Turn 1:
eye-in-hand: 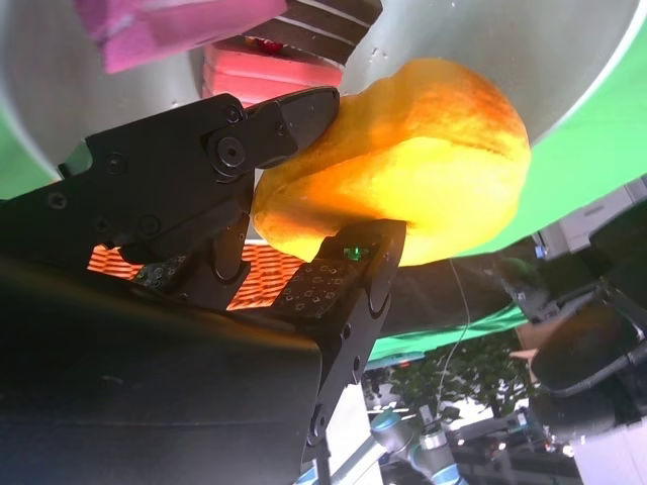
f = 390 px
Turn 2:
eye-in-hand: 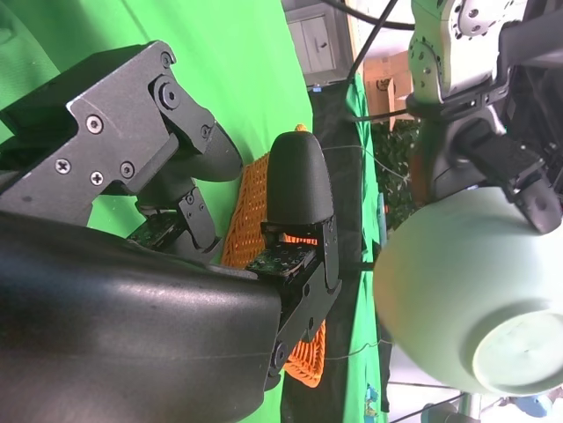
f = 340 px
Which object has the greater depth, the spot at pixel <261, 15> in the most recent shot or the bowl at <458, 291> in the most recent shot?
In terms of distance to the camera, between the spot at pixel <261, 15> in the most recent shot and the bowl at <458, 291> in the most recent shot the larger belongs to the spot at pixel <261, 15> in the most recent shot.
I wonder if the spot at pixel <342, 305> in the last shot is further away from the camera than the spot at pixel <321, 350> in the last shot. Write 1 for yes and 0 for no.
1
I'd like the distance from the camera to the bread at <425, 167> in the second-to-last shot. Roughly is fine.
Measured from the camera, the bread at <425, 167> in the second-to-last shot is 11 cm away.
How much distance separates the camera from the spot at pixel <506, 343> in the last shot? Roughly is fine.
From the lens, the spot at pixel <506, 343> in the last shot is about 25 cm away.
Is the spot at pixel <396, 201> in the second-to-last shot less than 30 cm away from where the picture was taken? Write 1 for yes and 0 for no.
1
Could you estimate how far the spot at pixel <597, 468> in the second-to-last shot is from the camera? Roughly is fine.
The spot at pixel <597, 468> in the second-to-last shot sits 205 cm from the camera.
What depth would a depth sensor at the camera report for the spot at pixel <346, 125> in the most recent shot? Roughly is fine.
The distance between the lens and the spot at pixel <346, 125> in the most recent shot is 117 cm.
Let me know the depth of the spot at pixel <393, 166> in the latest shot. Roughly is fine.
The spot at pixel <393, 166> in the latest shot appears at a camera distance of 395 cm.
